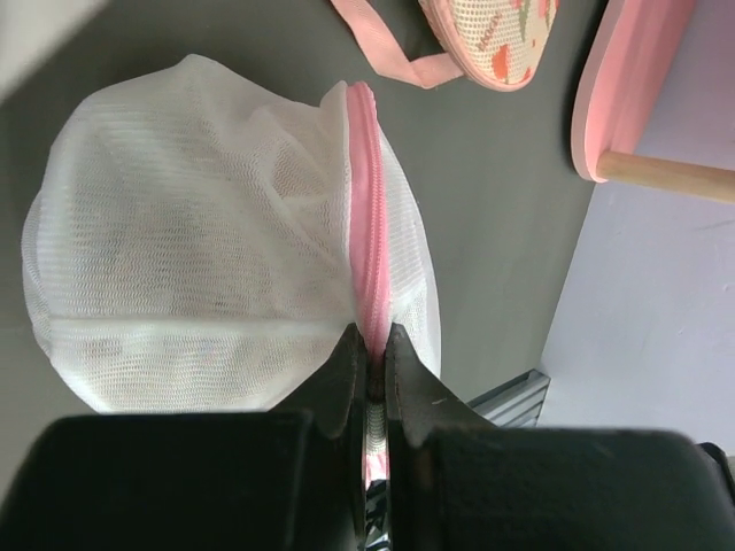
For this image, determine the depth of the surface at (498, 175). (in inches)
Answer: 16.2
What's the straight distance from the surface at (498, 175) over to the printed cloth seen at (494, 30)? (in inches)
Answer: 6.3
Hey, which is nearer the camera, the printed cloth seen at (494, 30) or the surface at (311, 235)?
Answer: surface at (311, 235)
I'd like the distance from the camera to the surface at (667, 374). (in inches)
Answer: 22.9
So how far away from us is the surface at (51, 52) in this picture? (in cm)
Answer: 17.1
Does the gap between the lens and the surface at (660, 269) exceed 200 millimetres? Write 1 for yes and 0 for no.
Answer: 1
